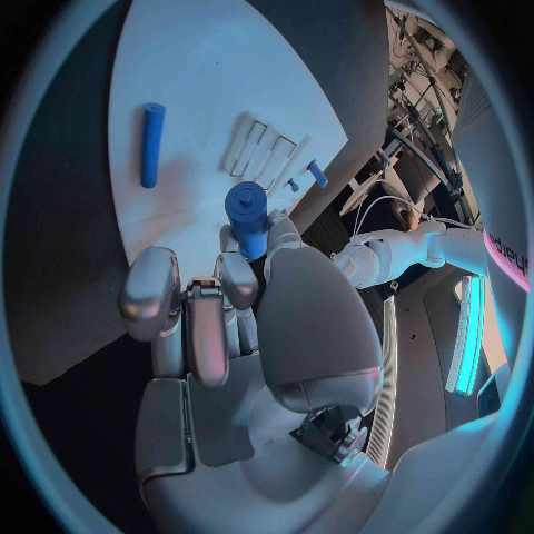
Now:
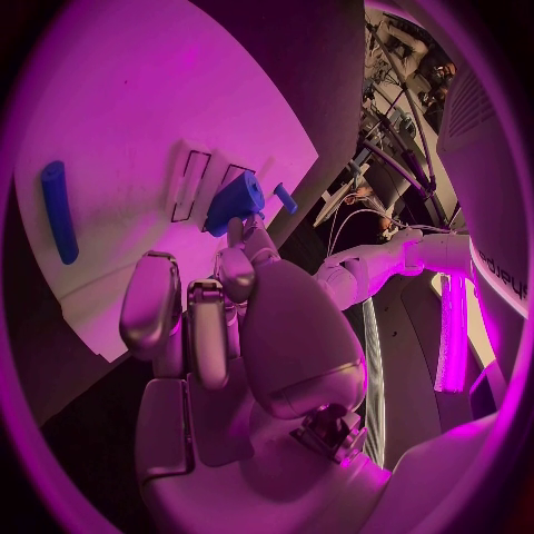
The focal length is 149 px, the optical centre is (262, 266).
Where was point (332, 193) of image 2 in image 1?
[360, 181]
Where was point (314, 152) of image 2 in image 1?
[344, 136]
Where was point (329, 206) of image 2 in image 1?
[357, 195]
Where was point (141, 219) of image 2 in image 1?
[206, 169]
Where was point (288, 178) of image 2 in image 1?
[321, 156]
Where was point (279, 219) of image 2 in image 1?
[311, 196]
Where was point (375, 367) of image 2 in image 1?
[390, 366]
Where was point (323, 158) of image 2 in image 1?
[352, 142]
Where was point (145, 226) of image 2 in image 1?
[207, 176]
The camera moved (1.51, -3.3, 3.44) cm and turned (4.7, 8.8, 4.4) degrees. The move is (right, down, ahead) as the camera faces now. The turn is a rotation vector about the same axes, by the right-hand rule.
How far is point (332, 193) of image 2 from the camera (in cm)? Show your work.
In image 1: (360, 181)
Lens distortion: too large to triangulate
Estimated depth ≈ 148.3 cm
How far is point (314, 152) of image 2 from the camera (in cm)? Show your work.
In image 1: (344, 136)
Lens distortion: too large to triangulate
Estimated depth ≈ 24.7 cm
